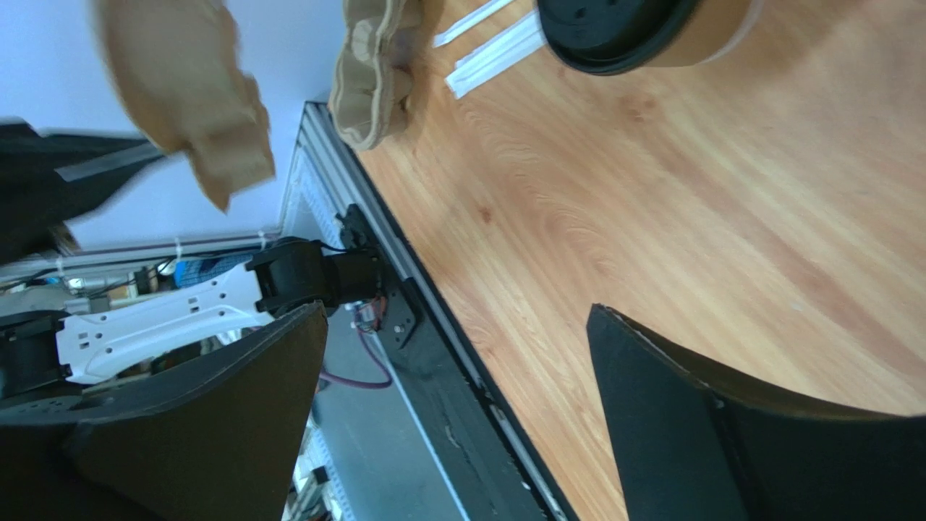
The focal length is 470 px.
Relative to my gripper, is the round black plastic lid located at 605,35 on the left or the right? Right
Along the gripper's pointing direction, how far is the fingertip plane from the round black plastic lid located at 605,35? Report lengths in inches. 4.8 inches
